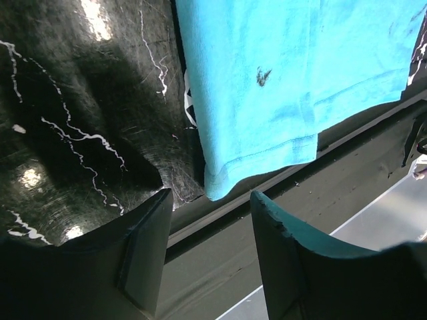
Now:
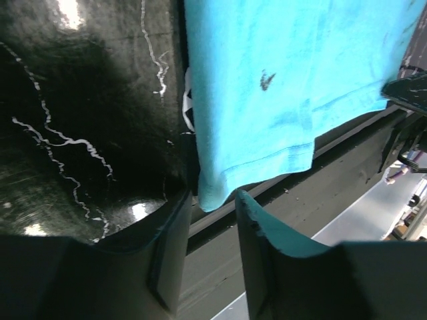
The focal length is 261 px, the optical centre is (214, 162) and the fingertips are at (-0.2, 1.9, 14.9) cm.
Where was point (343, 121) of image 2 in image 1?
[351, 113]
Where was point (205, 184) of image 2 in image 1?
[209, 174]
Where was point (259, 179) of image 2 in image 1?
[263, 170]
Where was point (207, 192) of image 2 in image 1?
[210, 181]
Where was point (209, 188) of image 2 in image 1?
[212, 177]
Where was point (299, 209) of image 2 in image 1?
[313, 203]
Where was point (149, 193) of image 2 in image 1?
[159, 182]
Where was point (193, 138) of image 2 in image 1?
[196, 132]
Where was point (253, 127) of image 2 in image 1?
[253, 120]
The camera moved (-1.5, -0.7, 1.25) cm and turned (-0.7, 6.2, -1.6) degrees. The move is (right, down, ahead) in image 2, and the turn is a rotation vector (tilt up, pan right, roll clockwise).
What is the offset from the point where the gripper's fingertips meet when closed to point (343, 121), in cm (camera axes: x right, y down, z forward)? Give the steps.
Match in image 1: (351, 113)
Lens distortion: small
Corrected for the turn = (351, 113) rotated by (0.7, -6.2, 1.6) degrees = (318, 115)
Shift in x = 318 - 343 = -25 px
Pixels from centre = 318 - 214 = 104 px
Depth = (focal length × move right - pixels from centre × move ahead) / shift = (261 × (-1.5) - 104 × 1.25) / (-25) = (-391.5 - 130) / (-25) = -521.5 / (-25) = 20.9 cm
Right of the camera = (x - centre x) × depth / focal length = (343 - 214) × 20.9 / 261 = 10.3 cm
Down from the camera = (y - centre y) × depth / focal length = (121 - 162) × 20.9 / 261 = -3.3 cm
Offset = (right, down, depth) - fingertips = (10.3, -3.3, 20.9) - (-0.2, 1.9, 14.9) = (10.5, -5.2, 6.0) cm
Would closing now pinch that exact spot? no
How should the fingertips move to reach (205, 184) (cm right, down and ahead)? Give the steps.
Match in image 1: (209, 174)
Lens distortion: small
Corrected for the turn = (209, 174) rotated by (0.7, -6.2, 1.6) degrees = (180, 170)
Shift in x = 180 - 205 = -25 px
Pixels from centre = 180 - 214 = -34 px
Depth = (focal length × move right - pixels from centre × move ahead) / shift = (261 × (-1.5) - (-34) × 1.25) / (-25) = (-391.5 - (-42.5)) / (-25) = -349 / (-25) = 14.0 cm
Right of the camera = (x - centre x) × depth / focal length = (205 - 214) × 14.0 / 261 = -0.5 cm
Down from the camera = (y - centre y) × depth / focal length = (184 - 162) × 14.0 / 261 = 1.2 cm
Offset = (right, down, depth) - fingertips = (-0.5, 1.2, 14.0) - (-0.2, 1.9, 14.9) = (-0.3, -0.7, -0.9) cm
Would closing now pinch that exact spot? maybe
